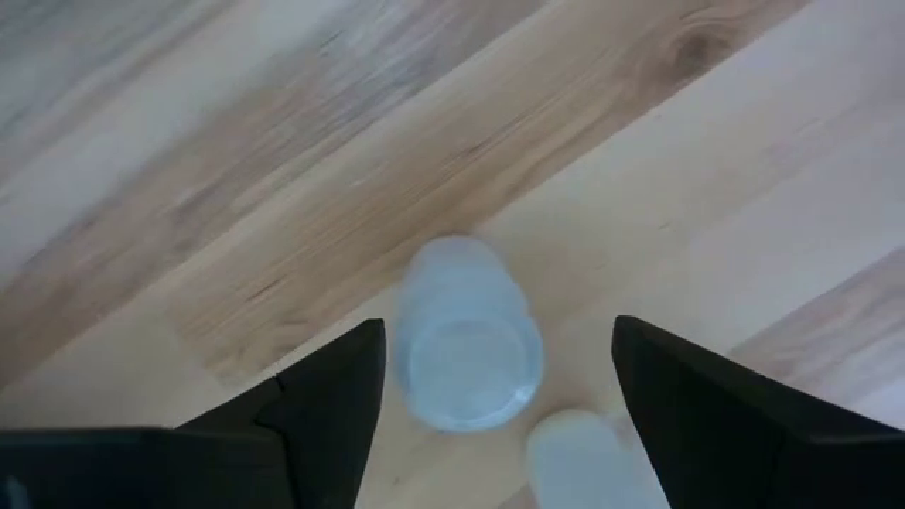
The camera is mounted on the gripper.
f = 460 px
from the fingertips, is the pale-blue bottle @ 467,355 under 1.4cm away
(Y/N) N.
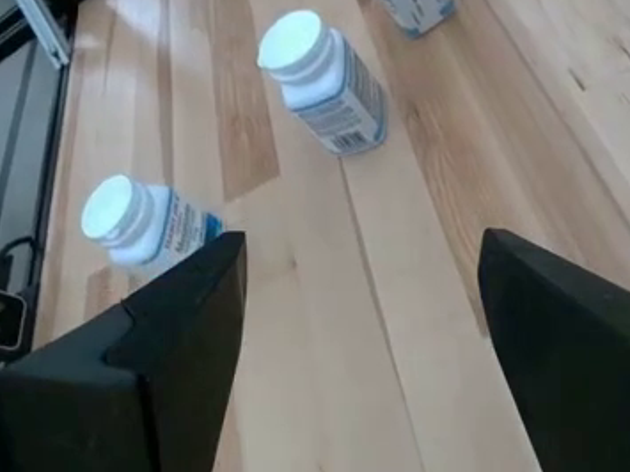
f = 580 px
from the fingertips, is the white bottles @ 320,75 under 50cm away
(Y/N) Y.
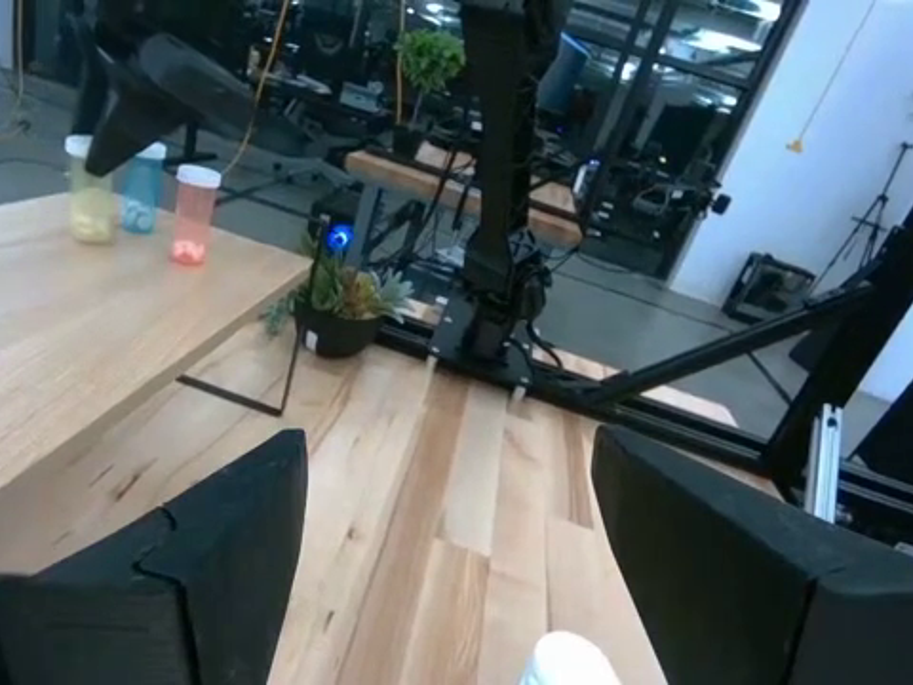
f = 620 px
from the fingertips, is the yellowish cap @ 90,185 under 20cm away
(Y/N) N.
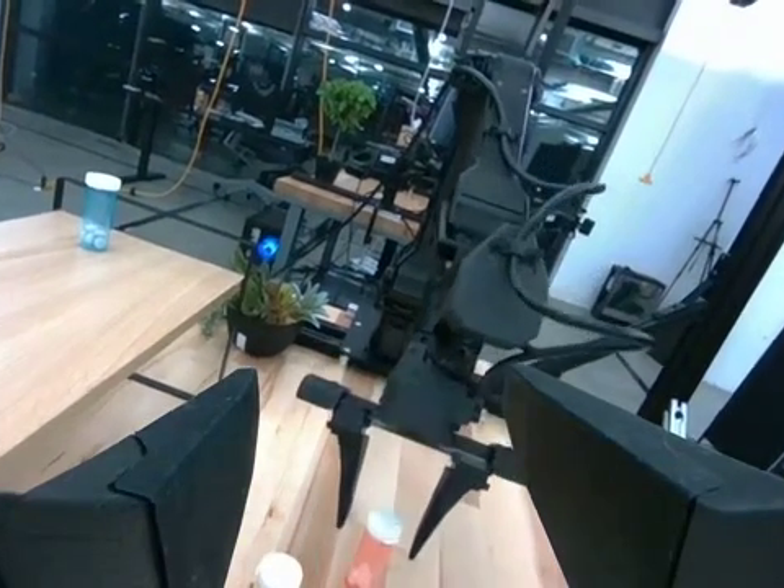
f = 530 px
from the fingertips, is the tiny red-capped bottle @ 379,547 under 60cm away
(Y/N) Y.
